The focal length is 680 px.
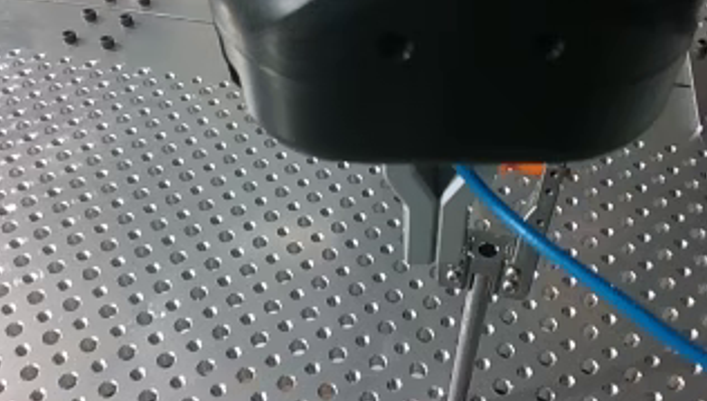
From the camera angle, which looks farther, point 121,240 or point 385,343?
point 121,240

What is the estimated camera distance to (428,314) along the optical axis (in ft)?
1.135

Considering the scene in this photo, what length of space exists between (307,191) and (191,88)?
5.08 inches

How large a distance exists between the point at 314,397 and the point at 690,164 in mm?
274

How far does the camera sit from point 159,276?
1.200 feet

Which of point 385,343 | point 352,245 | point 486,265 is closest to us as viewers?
point 486,265

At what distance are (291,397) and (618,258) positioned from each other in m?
0.191

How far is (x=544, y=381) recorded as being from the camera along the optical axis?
31.8 cm

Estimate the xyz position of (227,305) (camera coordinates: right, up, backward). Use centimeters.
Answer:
(-6.5, -5.4, -35.2)

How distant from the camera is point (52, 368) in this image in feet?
1.083

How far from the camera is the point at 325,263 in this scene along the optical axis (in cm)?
37.0

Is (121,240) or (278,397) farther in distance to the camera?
(121,240)

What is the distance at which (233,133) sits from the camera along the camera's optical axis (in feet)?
1.452

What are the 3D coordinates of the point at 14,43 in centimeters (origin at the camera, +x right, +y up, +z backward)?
(-24.7, 11.4, -51.3)

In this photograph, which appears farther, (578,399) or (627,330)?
(627,330)

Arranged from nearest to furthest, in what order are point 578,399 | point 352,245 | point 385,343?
point 578,399
point 385,343
point 352,245

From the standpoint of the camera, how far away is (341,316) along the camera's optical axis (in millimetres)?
347

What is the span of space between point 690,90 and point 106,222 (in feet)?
1.280

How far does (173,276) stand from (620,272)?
0.788 ft

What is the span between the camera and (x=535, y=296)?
351 mm

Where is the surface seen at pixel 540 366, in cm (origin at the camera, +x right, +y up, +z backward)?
(9.0, -8.0, -32.4)

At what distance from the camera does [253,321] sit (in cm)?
34.6
